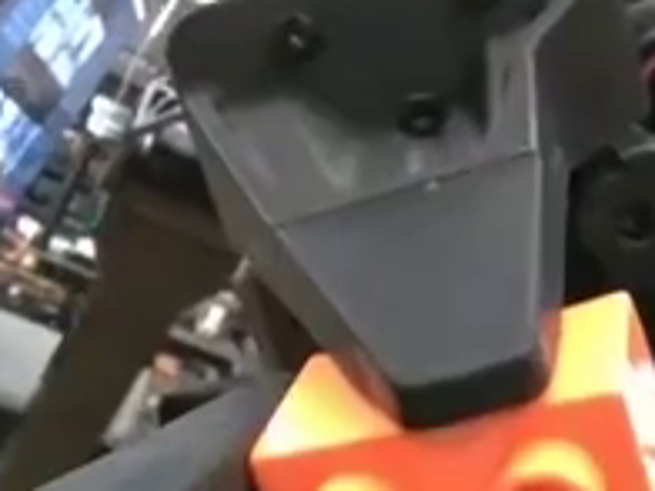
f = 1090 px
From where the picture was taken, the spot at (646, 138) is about 7 inches away.
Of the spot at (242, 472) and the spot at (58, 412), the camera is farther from the spot at (58, 412).
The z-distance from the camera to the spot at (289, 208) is 5 inches.
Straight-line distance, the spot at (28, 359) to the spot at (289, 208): 50 inches.
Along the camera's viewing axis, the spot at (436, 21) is 6 inches out.
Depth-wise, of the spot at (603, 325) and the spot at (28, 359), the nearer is the spot at (603, 325).
